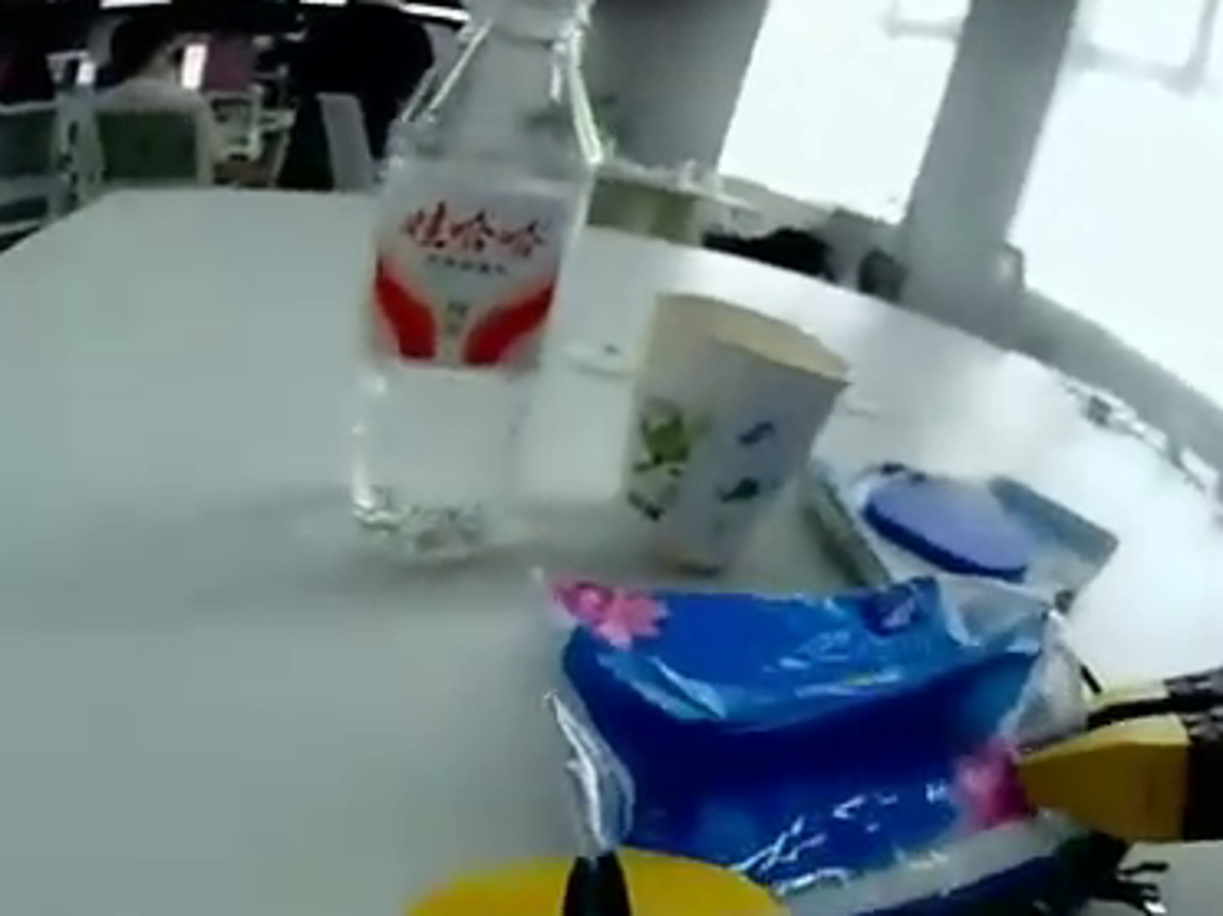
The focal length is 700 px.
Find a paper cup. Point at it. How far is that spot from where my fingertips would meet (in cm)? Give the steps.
Where the fingertips would meet: pixel (562, 829), depth ≈ 12.4 cm
Paper cup: pixel (736, 390), depth ≈ 19.8 cm
Ahead = object depth - fingertip depth = 19.8 - 12.4 = 7.4 cm
Right of the fingertips ≈ 4.9 cm
Down from the fingertips ≈ -10.0 cm
Total distance = √(ahead² + right² + down²) = √(7.4² + 4.9² + (-10.0)²) = 13.4 cm
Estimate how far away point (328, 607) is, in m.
0.185
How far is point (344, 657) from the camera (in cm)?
17.2
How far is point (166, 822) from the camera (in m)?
0.120
